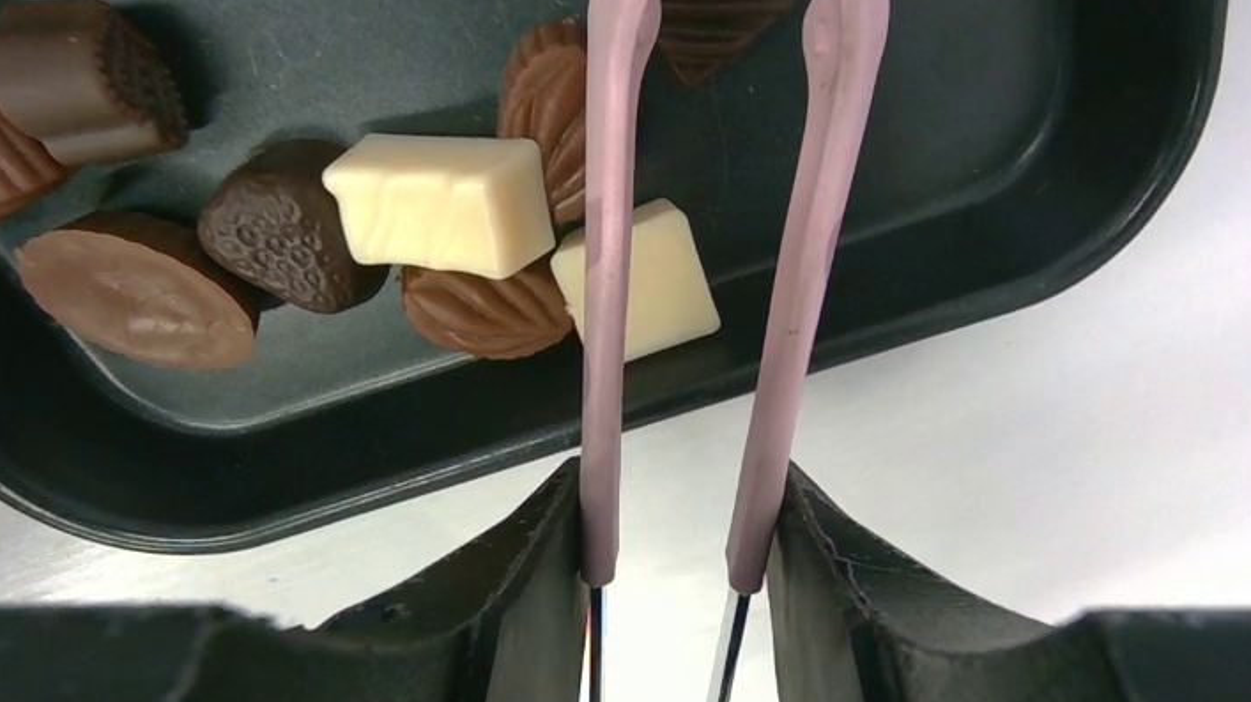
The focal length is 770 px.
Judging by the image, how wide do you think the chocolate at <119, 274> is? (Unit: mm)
26 mm.
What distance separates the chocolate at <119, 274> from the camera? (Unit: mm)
133 mm.
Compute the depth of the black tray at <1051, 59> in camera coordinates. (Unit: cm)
15.3 cm.
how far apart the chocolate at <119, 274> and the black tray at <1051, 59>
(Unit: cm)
18.0 cm.
